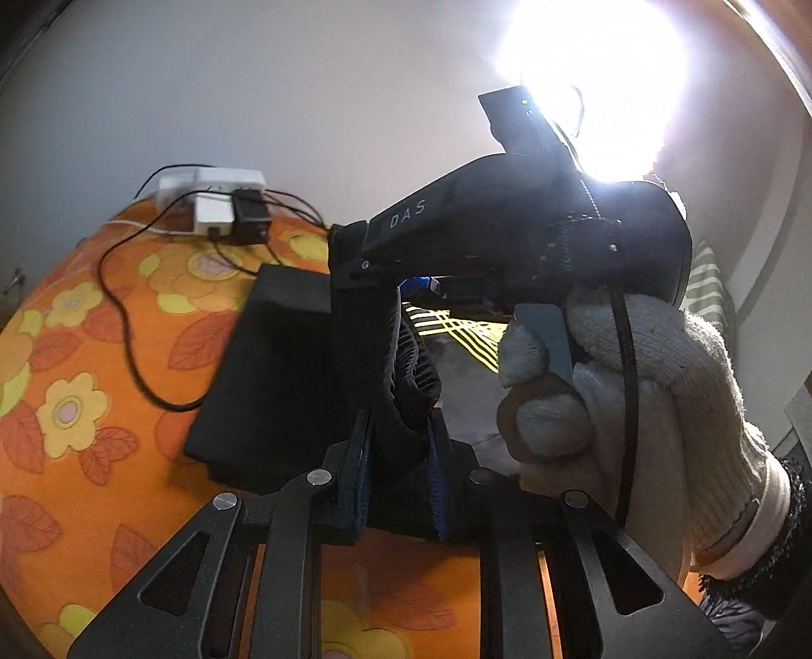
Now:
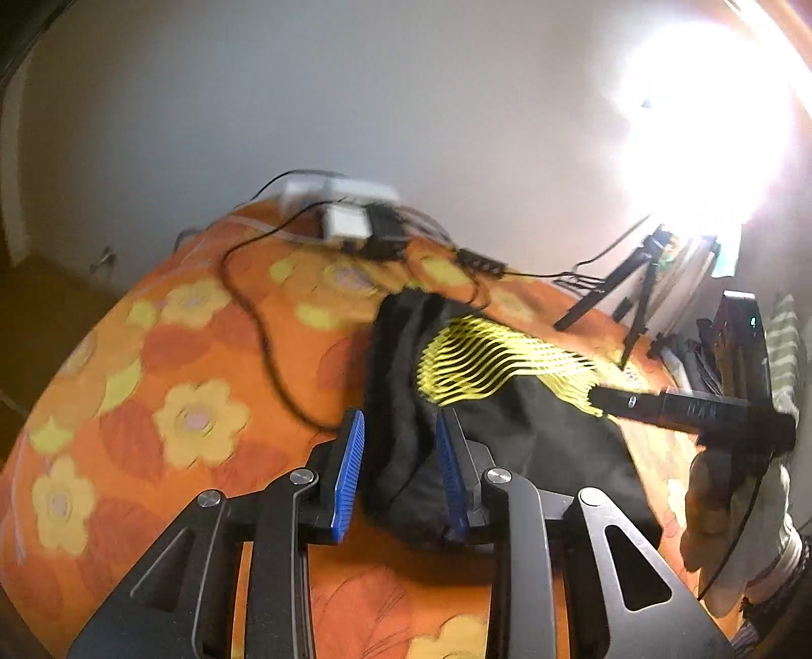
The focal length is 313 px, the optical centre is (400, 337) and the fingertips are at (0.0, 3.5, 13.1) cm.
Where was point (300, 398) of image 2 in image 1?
[153, 381]
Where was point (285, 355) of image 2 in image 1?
[143, 342]
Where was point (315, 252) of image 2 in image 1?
[184, 244]
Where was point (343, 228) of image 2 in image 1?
[207, 216]
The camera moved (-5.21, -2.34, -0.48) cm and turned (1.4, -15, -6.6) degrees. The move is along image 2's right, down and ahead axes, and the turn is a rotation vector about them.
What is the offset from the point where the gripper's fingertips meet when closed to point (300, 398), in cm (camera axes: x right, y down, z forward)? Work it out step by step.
Same point in image 1: (153, 381)
Lens distortion: too large to triangulate
Depth by eye ≈ 19.5 cm
Right of the camera ≈ -6.5 cm
Down from the camera ≈ 4.0 cm
From the fingertips = (right, down, depth) - fingertips = (-6.5, 4.0, 19.5) - (0.0, 3.5, 13.1) = (-6.5, 0.5, 6.4) cm
Is that point where the fingertips would close? no
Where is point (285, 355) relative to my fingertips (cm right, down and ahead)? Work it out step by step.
Same point in image 1: (143, 342)
Lens distortion: too large to triangulate
Depth by eye ≈ 21.8 cm
Right of the camera ≈ -8.4 cm
Down from the camera ≈ 1.3 cm
From the fingertips = (right, down, depth) - fingertips = (-8.4, 1.3, 21.8) - (0.0, 3.5, 13.1) = (-8.4, -2.2, 8.7) cm
Is that point where the fingertips would close? no
